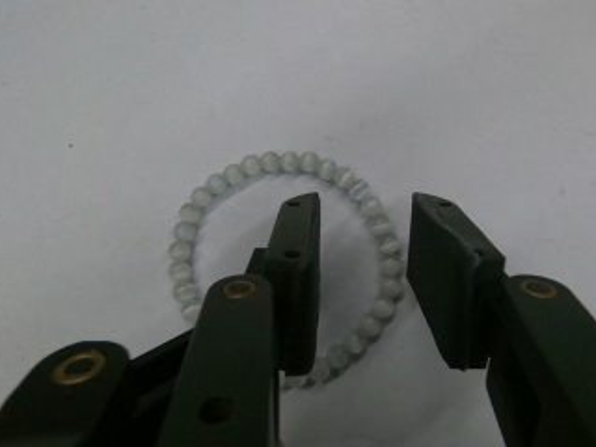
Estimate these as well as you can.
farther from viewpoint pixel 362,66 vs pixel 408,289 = Pixel 362,66
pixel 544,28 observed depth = 123 mm
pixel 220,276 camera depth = 119 mm
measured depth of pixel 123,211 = 128 mm
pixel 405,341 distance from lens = 105 mm
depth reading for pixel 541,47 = 122 mm
